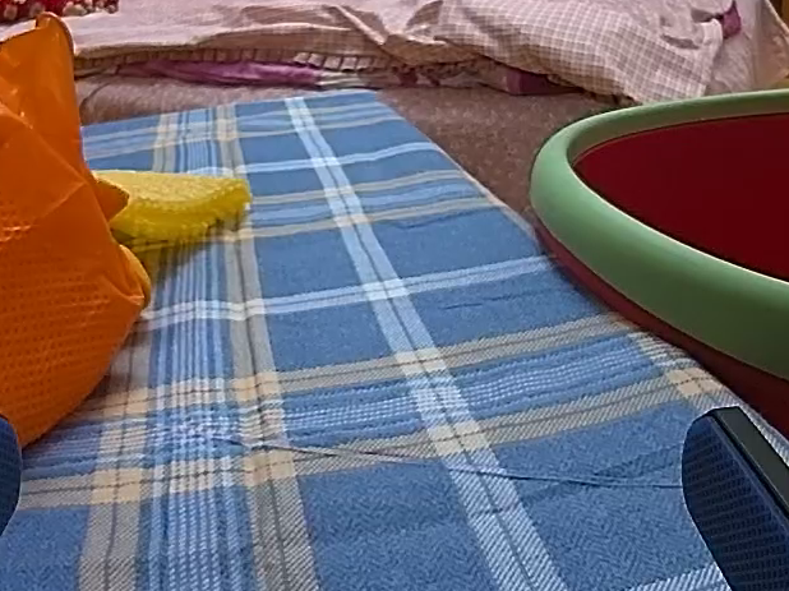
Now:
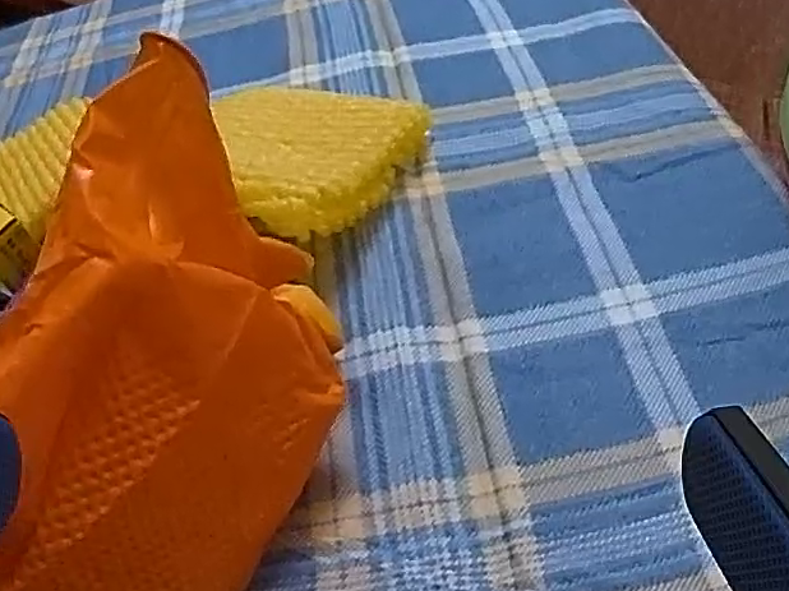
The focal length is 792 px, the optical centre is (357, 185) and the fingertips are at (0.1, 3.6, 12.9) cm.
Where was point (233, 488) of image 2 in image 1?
[41, 328]
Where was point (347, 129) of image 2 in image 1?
[181, 186]
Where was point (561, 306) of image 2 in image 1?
[330, 291]
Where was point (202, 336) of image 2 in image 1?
[41, 186]
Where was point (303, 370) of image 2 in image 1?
[110, 266]
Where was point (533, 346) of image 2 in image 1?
[303, 311]
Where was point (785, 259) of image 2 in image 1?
[524, 263]
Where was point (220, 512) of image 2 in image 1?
[27, 342]
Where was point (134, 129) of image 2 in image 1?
[22, 66]
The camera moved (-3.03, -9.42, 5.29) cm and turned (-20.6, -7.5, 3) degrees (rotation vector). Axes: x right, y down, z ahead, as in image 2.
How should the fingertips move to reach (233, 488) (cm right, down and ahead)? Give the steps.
Same point in image 1: (41, 328)
Lens distortion: large, but it mostly cancels out here
With the camera's turn undone = (41, 328) rotated by (20.6, 7.5, -3) degrees = (157, 53)
Disparity in y = 53 − 488 = -435 px
Pixels from centre = 53 − 185 = -132 px
Depth = (focal length × move down − pixels from centre × move ahead) ÷ disparity = (792 × (-9.42) − (-132) × 5.29) ÷ (-435) = (-7460.64 − (-698.28)) ÷ (-435) = -6762.36 ÷ (-435) = 15.5 cm
Right of the camera ≈ -2.6 cm
Down from the camera ≈ 6.3 cm
From the fingertips = (right, down, depth) − fingertips = (-2.6, 6.3, 15.5) − (0.1, 3.6, 12.9) = (-2.7, 2.7, 2.6) cm
If I closed now, would that point be between the fingertips? no
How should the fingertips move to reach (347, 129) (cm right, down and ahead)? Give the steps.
Same point in image 1: (181, 186)
Lens distortion: small
With the camera's turn undone = (181, 186) rotated by (20.6, 7.5, -3) degrees = (273, -101)
Disparity in y = -101 − 129 = -230 px
Pixels from centre = -101 − 185 = -286 px
Depth = (focal length × move down − pixels from centre × move ahead) ÷ disparity = (792 × (-9.42) − (-286) × 5.29) ÷ (-230) = (-7460.64 − (-1512.94)) ÷ (-230) = -5947.7 ÷ (-230) = 25.9 cm
Right of the camera = (x − centre x) × depth ÷ focal length = (347 − 357) × 25.9 ÷ 792 = -0.3 cm
Down from the camera = (y − centre y) × depth ÷ focal length = (129 − 185) × 25.9 ÷ 792 = -1.8 cm
From the fingertips = (right, down, depth) − fingertips = (-0.3, -1.8, 25.9) − (0.1, 3.6, 12.9) = (-0.4, -5.4, 13.0) cm
If I closed now, would that point be between the fingertips? no
